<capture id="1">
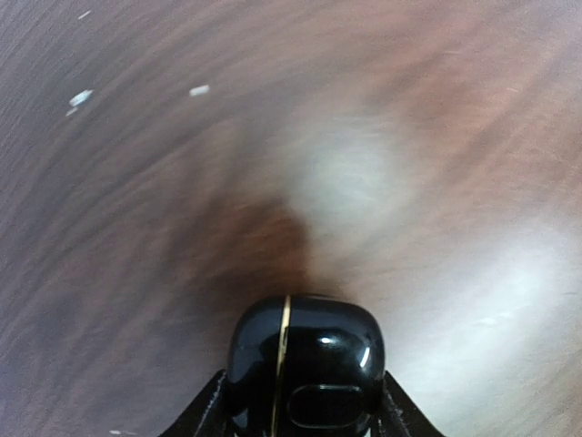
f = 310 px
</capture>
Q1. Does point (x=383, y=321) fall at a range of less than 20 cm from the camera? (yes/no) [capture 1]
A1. yes

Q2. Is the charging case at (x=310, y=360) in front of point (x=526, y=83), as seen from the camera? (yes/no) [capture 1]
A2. yes

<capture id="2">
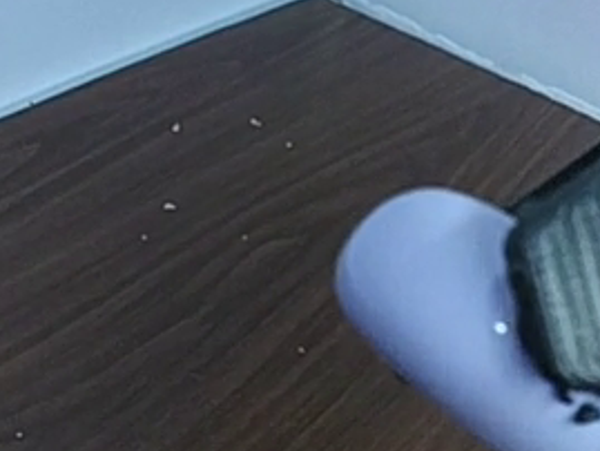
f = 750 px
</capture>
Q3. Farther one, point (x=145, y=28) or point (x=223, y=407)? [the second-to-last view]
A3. Ranking point (x=145, y=28) and point (x=223, y=407) by depth, the farther comes out as point (x=145, y=28).

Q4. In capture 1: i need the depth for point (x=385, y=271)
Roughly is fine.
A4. Point (x=385, y=271) appears at a camera distance of 9 cm.

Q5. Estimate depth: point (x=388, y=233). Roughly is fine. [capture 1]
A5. From the lens, point (x=388, y=233) is about 9 cm away.

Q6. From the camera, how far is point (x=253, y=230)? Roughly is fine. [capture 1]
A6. Measured from the camera, point (x=253, y=230) is 9 cm away.

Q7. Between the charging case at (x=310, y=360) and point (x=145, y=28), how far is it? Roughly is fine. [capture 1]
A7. Taking depth into account, point (x=145, y=28) and the charging case at (x=310, y=360) are 13 cm apart.

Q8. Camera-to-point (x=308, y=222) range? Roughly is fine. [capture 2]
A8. Looking through the camera, point (x=308, y=222) is about 47 cm away.

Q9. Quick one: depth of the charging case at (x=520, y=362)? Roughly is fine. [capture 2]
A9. Looking through the camera, the charging case at (x=520, y=362) is about 6 cm away.

